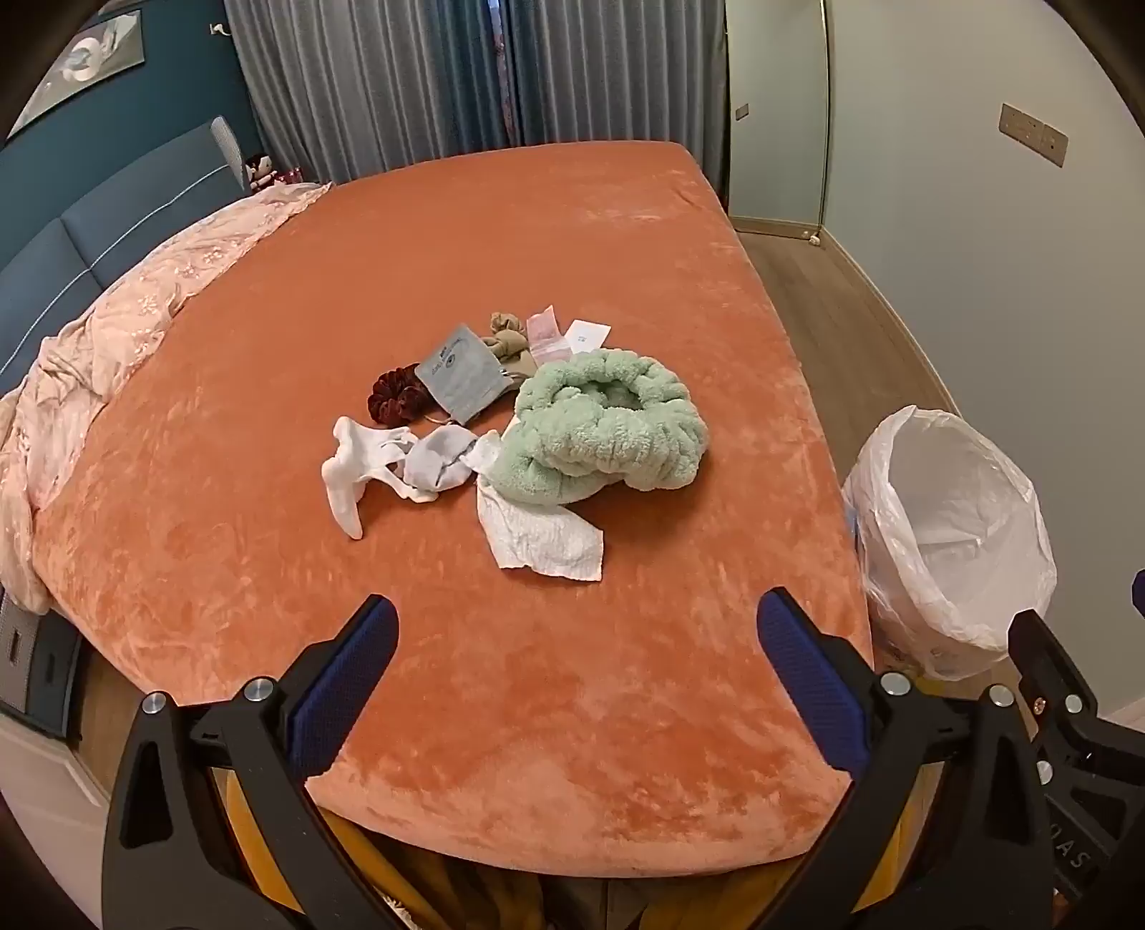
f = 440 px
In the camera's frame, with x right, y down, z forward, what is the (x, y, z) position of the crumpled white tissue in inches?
(-1.0, 2.0, 12.5)

